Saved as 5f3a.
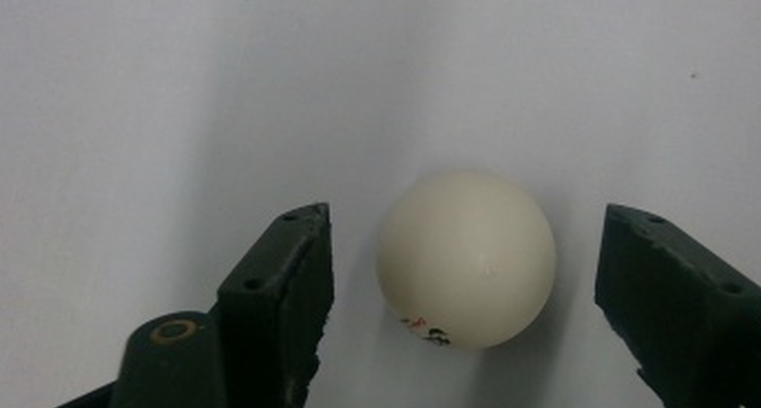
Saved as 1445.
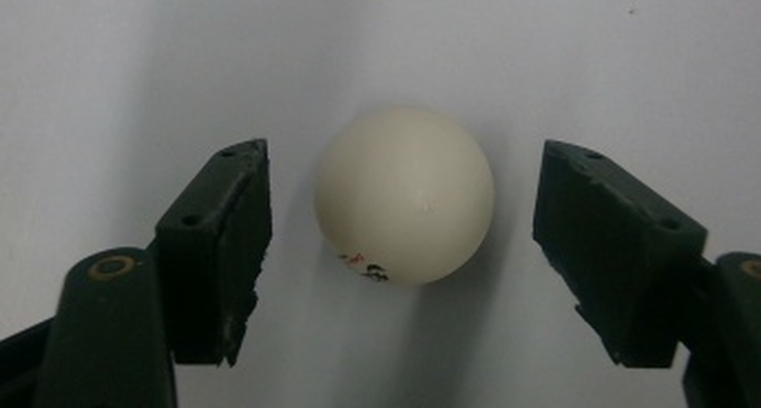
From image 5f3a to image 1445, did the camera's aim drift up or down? down
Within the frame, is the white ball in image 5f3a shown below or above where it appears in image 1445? below
